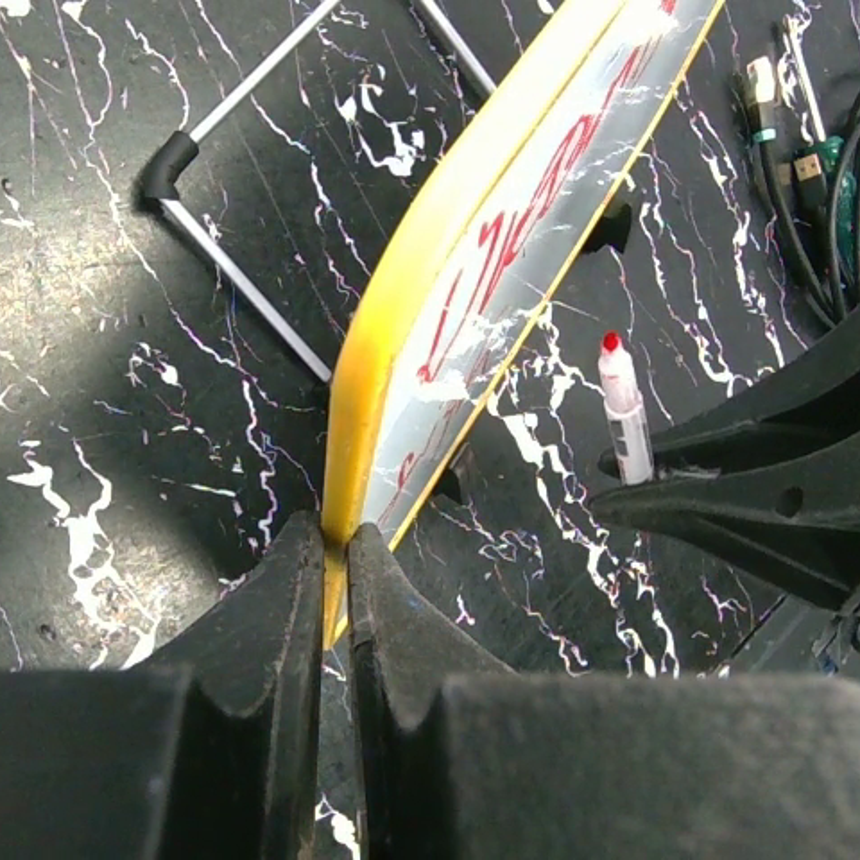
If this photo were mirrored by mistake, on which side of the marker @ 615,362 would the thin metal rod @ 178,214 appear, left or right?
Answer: right
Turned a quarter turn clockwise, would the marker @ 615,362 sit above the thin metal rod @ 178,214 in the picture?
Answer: no
